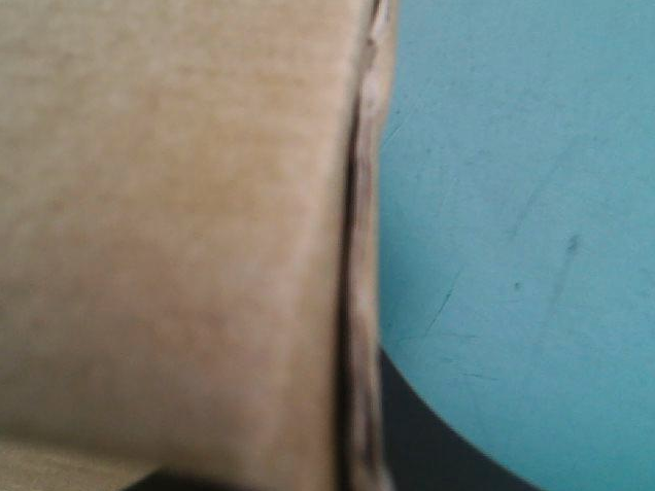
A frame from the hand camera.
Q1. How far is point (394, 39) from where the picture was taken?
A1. ~27.5 cm.

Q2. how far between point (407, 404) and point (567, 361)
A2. ~22.9 cm.

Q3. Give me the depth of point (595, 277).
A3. ~27.7 cm.

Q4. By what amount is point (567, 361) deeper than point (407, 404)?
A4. ~19.4 cm.

